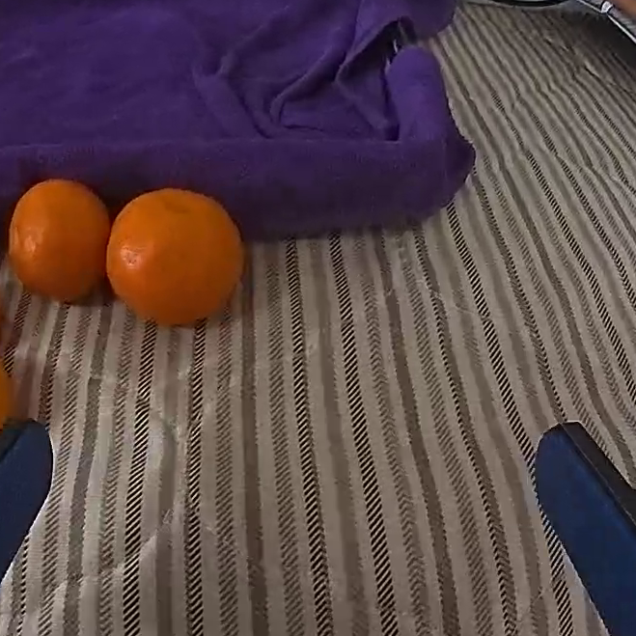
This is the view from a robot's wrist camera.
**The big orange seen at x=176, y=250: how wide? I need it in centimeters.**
That'd be about 4.1 cm.

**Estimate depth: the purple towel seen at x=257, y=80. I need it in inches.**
The purple towel seen at x=257, y=80 sits about 10.7 in away.

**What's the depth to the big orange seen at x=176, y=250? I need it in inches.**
Roughly 6.7 in from the viewpoint.

